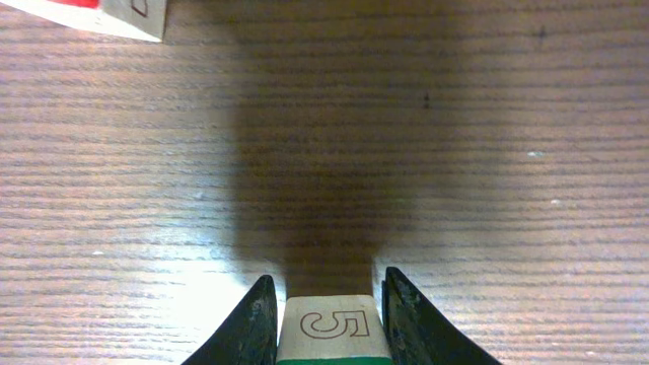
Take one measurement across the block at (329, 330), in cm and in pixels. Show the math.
Real size ≈ 2.5 cm
Edges: (282, 330), (382, 330)
Apparent size = 382 − 282 = 100 px
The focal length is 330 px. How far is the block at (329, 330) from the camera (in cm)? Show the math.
Depth = focal length × real size / apparent size = 330 × 2.5 / 100 = 8.2 cm
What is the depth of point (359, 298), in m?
0.097
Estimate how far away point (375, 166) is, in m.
0.105
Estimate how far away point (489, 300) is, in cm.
11.3
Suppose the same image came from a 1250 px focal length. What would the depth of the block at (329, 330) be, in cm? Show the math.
Depth = focal length × real size / apparent size = 1250 × 2.5 / 100 = 31.2 cm
